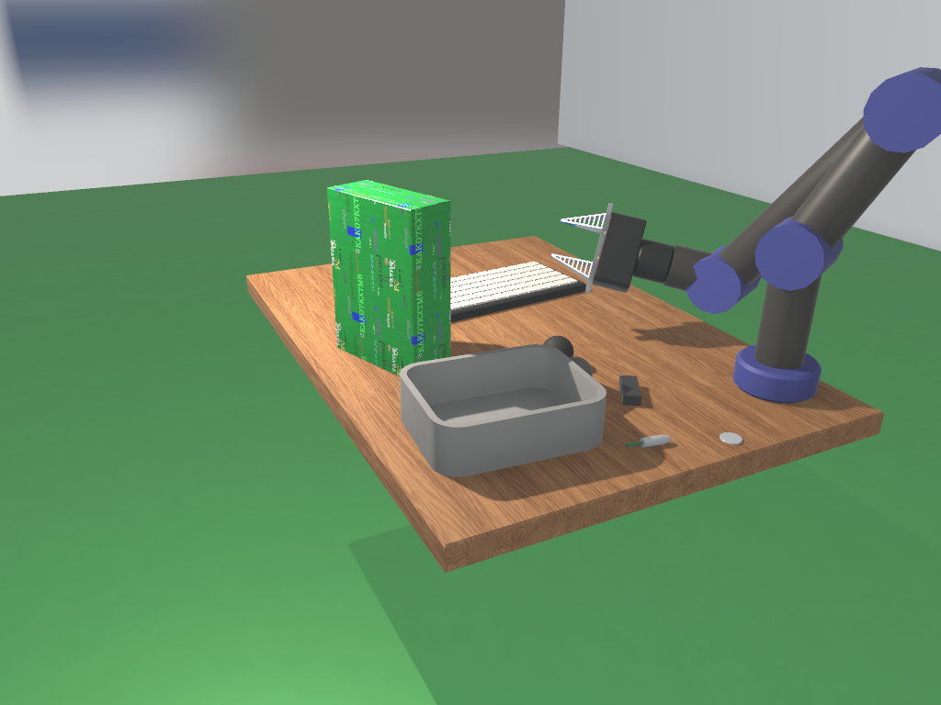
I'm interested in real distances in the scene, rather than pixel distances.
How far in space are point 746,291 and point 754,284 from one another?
0.03 meters

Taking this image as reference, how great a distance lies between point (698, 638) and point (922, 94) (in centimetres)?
109.8

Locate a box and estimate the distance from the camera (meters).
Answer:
(391, 274), 0.913 meters

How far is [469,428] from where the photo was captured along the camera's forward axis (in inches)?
29.38

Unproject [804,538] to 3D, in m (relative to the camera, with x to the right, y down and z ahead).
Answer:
(0.745, 0.415, 1.785)

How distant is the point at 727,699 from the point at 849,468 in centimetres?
90.4

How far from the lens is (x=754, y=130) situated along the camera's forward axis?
179.62 inches

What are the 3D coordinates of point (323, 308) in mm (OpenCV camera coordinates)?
(-214, -63, 1159)

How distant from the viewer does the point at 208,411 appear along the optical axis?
2.29 metres

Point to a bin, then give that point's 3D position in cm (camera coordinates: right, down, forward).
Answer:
[497,396], at (3.1, 5.0, 91.2)

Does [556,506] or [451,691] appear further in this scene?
[451,691]

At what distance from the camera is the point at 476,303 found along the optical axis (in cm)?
114.0

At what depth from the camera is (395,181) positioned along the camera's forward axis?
4.99 m

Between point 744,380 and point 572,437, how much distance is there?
0.837 ft

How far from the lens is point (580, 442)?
31.68 inches

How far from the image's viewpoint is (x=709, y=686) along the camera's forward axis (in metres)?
1.40

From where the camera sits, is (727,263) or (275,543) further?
(275,543)

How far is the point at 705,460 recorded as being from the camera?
0.80 metres

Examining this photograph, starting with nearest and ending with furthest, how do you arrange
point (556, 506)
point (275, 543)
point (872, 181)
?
point (556, 506) → point (872, 181) → point (275, 543)
